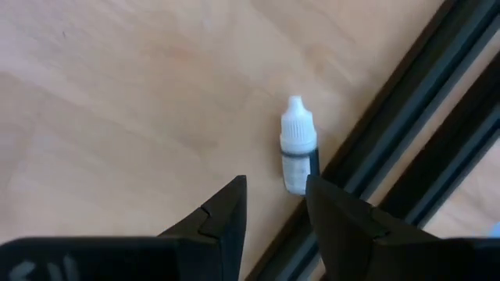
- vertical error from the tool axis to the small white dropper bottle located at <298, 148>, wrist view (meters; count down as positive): -0.009
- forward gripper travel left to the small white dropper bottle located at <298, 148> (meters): 0.020
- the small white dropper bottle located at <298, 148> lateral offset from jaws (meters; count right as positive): +0.013
